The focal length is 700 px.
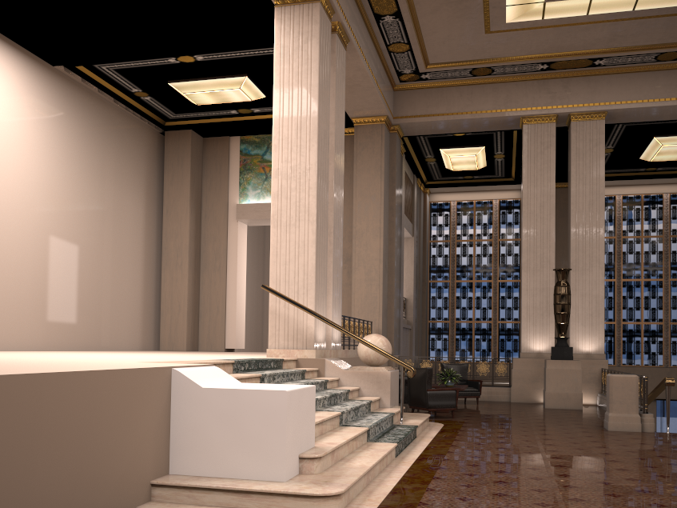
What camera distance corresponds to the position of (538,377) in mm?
15159

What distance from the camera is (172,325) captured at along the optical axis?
16833mm

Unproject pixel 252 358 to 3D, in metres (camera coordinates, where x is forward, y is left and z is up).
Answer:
(9.53, 1.18, -1.42)

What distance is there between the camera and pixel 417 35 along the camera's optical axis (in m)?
14.3

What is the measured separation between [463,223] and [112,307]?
1256 cm

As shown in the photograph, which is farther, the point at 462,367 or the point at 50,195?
the point at 462,367

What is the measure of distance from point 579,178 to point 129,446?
525 inches

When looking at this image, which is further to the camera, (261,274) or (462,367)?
(261,274)

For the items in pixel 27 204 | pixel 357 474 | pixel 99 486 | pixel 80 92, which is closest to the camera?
pixel 99 486

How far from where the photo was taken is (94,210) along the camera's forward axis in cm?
1472

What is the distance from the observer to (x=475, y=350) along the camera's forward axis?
2298cm

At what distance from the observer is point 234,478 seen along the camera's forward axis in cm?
507

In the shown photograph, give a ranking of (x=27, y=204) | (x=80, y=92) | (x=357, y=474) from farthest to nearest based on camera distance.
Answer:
(x=80, y=92) > (x=27, y=204) > (x=357, y=474)

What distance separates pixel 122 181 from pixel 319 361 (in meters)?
8.09

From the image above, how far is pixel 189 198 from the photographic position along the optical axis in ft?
56.3

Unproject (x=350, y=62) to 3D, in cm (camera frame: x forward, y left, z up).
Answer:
(1332, -21, 348)

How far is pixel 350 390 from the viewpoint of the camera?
30.2ft

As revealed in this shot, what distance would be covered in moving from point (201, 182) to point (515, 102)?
7.71 m

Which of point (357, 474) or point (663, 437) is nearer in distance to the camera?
point (357, 474)

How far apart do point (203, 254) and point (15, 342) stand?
6164 mm

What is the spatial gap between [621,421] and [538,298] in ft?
19.0

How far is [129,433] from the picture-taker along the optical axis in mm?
4663

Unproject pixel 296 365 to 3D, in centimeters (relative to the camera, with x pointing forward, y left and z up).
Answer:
(1004, 61, -160)
